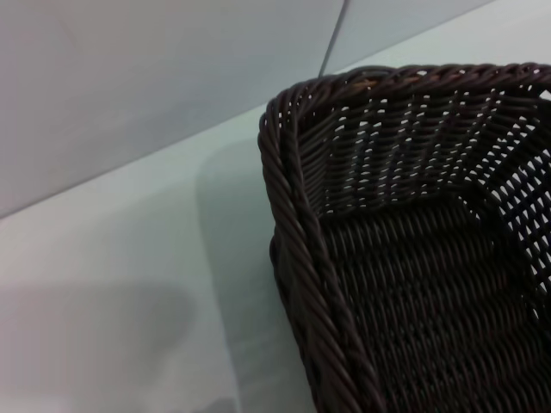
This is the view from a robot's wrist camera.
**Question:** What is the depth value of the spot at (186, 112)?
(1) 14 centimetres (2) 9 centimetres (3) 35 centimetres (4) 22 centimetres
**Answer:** 3

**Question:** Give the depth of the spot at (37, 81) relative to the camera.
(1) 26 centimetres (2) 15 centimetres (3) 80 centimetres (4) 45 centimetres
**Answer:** 1

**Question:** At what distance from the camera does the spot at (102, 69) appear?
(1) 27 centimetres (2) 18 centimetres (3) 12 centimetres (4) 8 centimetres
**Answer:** 1

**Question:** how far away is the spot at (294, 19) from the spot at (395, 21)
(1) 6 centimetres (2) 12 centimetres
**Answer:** 2

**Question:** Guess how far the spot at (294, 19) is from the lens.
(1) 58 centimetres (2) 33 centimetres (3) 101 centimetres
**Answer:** 2

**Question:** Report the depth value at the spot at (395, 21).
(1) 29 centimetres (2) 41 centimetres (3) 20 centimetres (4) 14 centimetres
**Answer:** 2

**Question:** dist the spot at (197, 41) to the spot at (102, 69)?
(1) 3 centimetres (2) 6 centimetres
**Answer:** 2

